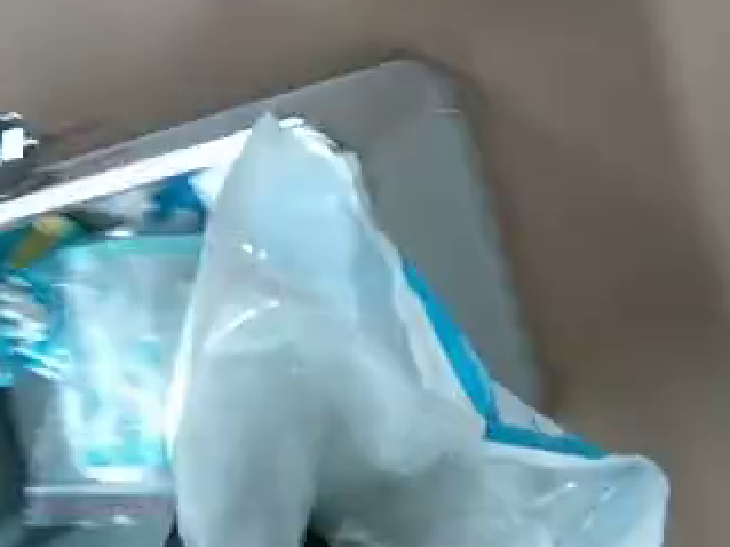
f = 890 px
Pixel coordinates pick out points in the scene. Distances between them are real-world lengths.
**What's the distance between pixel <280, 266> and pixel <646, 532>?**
8.6 cm or so.

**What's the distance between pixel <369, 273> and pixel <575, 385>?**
23.2 cm or so.

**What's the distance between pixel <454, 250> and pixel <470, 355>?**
14.6 cm or so.

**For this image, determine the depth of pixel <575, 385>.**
35.1 cm.

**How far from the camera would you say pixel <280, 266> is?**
I'd estimate 13.2 cm.

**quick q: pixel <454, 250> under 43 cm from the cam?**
Yes.

